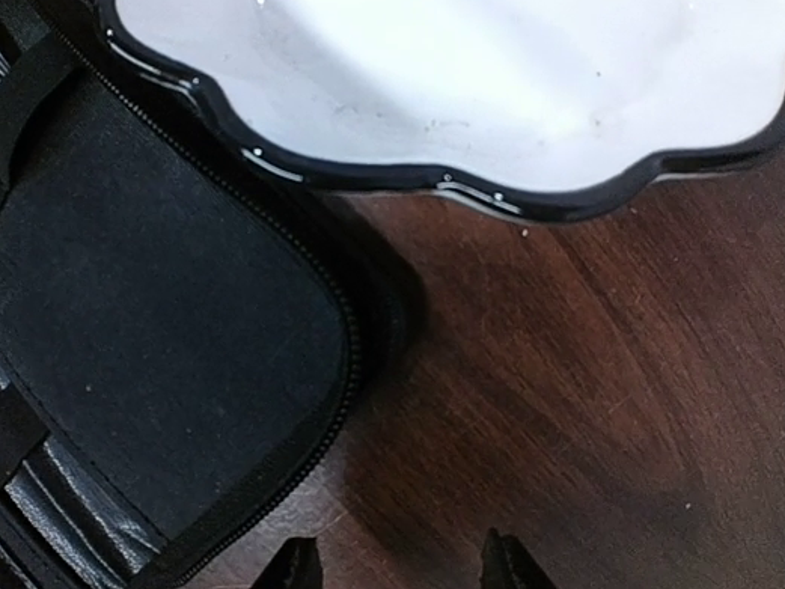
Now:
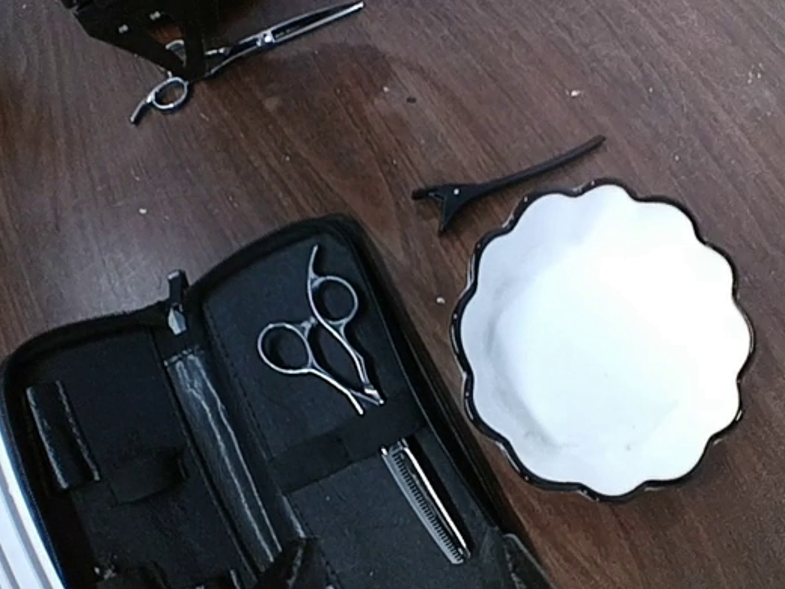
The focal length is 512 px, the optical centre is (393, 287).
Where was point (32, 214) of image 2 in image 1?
out of view
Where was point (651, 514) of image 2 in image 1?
[677, 284]
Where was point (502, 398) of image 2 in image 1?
[275, 48]
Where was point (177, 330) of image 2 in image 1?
out of view
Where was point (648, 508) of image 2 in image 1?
[670, 269]
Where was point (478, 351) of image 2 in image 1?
out of view
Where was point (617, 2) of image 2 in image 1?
out of view
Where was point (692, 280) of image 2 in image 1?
out of view
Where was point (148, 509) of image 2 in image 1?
out of view
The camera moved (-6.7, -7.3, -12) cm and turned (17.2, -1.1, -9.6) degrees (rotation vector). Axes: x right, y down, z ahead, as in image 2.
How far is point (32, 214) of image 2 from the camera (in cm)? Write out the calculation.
In image 1: out of view, so can't triangulate
Depth by eye ≈ 28.6 cm
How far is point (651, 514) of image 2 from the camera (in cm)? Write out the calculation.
In image 1: (677, 284)
Lens distortion: too large to triangulate
Depth by eye ≈ 21.7 cm
